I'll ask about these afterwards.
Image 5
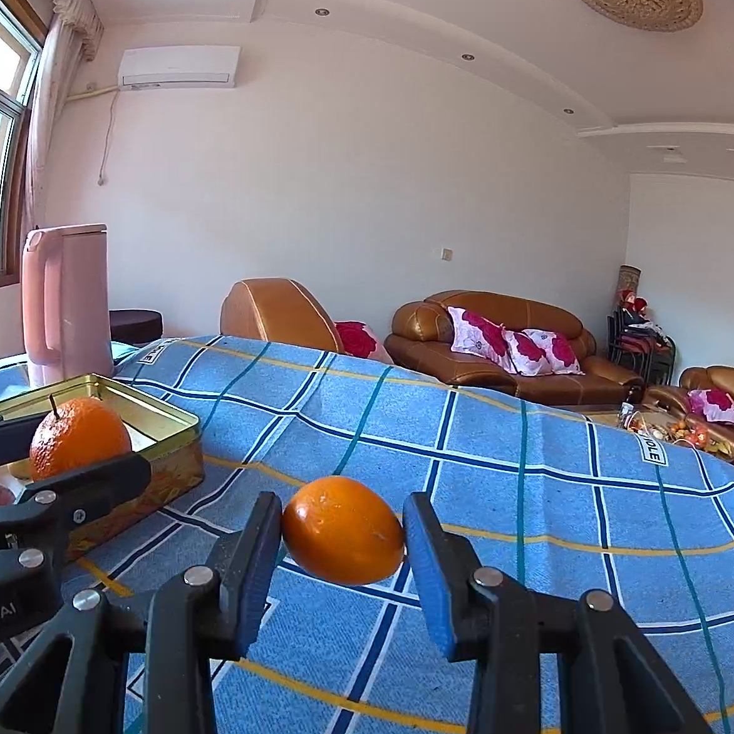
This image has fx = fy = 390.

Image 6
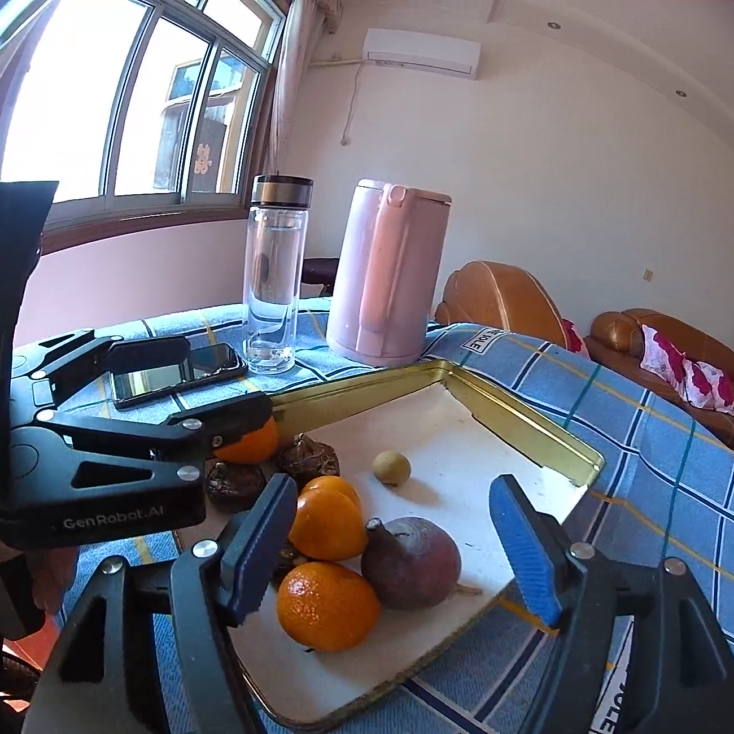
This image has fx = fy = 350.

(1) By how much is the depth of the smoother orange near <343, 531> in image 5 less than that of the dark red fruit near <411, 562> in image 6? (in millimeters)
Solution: 34
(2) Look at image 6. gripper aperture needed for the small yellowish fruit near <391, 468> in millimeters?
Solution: 28
